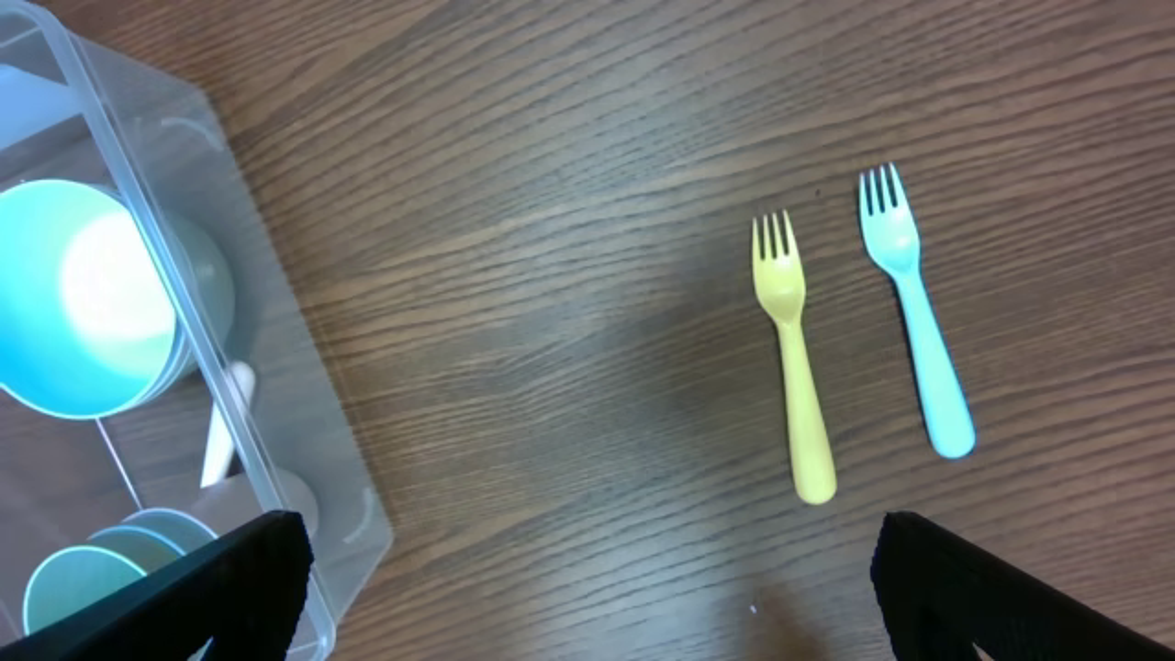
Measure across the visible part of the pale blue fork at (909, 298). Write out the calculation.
True span ≈ 15.7 cm
Edge pixels: (872, 170), (955, 458)
Apparent span = √((955 - 872)² + (458 - 170)²) = 300 px
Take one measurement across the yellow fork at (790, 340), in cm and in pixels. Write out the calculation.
True span ≈ 15.7 cm
Edge pixels: (766, 216), (823, 501)
Apparent span = √((823 - 766)² + (501 - 216)²) = 291 px
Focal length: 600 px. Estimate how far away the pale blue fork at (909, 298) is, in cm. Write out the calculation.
Depth = focal length · true span / apparent span = 600 · 15.7 / 300 = 31.4 cm
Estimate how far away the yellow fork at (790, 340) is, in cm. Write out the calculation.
Depth = focal length · true span / apparent span = 600 · 15.7 / 291 = 32.4 cm
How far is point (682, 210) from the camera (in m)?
0.318
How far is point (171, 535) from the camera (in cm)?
27.0
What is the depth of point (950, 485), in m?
0.323
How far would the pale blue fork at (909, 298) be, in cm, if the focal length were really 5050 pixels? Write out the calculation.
Depth = focal length · true span / apparent span = 5050 · 15.7 / 300 = 264.3 cm
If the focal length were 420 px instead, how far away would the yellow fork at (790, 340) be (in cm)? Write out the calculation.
Depth = focal length · true span / apparent span = 420 · 15.7 / 291 = 22.7 cm
